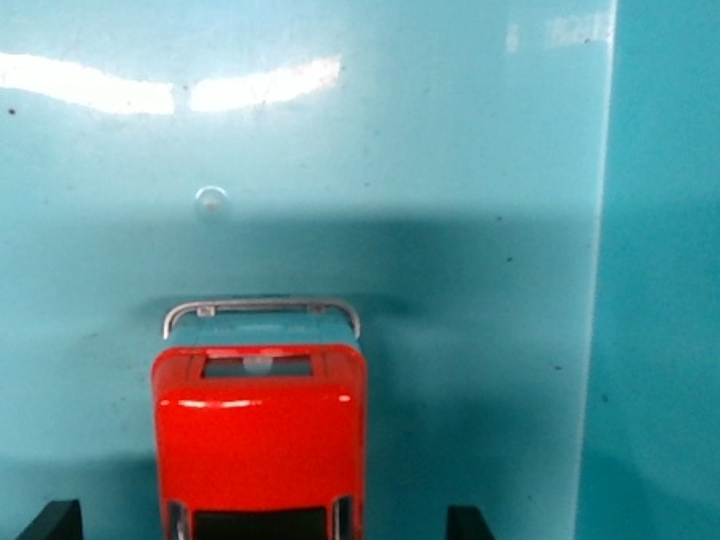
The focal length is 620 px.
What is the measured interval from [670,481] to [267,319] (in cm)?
11.2

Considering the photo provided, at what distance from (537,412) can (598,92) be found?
96 mm

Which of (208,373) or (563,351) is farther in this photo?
(563,351)

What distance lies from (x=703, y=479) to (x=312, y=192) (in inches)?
4.78

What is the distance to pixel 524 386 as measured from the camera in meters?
0.194

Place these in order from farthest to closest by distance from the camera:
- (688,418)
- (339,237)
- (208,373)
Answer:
(339,237) → (688,418) → (208,373)

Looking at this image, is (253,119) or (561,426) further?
(561,426)

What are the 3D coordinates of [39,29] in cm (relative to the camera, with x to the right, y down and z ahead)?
(-8.4, -6.3, 15.9)

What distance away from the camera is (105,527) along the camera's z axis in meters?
0.184

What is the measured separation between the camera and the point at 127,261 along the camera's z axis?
0.563 ft

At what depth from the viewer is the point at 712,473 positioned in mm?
149

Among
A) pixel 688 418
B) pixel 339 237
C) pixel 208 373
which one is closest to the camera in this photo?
pixel 208 373

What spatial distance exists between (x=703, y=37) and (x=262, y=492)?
14.3 centimetres

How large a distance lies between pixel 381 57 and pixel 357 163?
0.029 metres

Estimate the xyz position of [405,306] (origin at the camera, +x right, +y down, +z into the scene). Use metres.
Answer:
(0.013, 0.011, 0.185)

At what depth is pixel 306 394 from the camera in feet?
0.419

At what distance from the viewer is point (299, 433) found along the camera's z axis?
5.04 inches

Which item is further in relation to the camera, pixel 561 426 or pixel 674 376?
pixel 561 426

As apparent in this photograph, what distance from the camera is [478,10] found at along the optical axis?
173 mm

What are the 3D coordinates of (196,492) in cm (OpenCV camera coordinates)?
(-3.4, 4.7, 12.7)

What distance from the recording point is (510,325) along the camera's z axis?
0.622ft

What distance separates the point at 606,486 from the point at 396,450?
0.205 ft

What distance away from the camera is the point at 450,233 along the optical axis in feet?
0.599
